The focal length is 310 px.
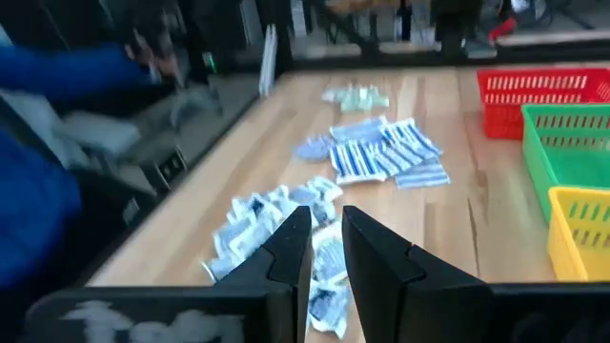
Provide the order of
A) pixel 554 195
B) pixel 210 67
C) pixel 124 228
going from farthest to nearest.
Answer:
pixel 210 67 > pixel 124 228 > pixel 554 195

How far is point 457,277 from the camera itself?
0.06 m

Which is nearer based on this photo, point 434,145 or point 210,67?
point 434,145

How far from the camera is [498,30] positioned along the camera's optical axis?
0.60 m

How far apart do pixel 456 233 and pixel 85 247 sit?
0.41 m

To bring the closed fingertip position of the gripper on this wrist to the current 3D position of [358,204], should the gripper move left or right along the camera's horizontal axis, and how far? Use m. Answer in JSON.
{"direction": "right", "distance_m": 0.051}

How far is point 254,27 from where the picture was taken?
0.73 m

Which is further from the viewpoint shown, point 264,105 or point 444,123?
point 264,105

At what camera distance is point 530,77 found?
43.4 cm

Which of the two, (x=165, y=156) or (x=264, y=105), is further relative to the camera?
(x=264, y=105)

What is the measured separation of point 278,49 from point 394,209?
521mm

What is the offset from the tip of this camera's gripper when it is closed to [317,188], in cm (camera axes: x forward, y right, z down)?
(26.3, 0.6, 0.1)

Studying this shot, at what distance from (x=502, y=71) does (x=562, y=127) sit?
132mm

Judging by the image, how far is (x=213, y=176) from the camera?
43.9cm

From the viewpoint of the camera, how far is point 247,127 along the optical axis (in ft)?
1.79

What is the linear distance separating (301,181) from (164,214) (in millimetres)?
176

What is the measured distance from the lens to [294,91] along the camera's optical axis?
0.64 metres

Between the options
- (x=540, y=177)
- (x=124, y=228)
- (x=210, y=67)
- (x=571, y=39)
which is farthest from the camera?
(x=210, y=67)

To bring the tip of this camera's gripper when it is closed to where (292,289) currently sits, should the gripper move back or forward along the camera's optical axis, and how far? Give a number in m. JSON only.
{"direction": "back", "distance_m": 0.051}

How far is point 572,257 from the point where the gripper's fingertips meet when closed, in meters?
0.19

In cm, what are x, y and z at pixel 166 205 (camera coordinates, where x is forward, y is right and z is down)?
(40.1, -17.8, 4.4)

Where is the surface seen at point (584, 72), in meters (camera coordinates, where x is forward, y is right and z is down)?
(0.412, 0.376, -0.132)

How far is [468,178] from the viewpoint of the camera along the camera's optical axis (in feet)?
1.16

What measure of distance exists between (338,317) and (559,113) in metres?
0.33

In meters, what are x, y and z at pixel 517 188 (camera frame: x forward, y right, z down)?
(0.330, 0.229, 0.018)

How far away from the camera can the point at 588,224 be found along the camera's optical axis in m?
0.25

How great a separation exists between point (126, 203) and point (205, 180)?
0.11 meters
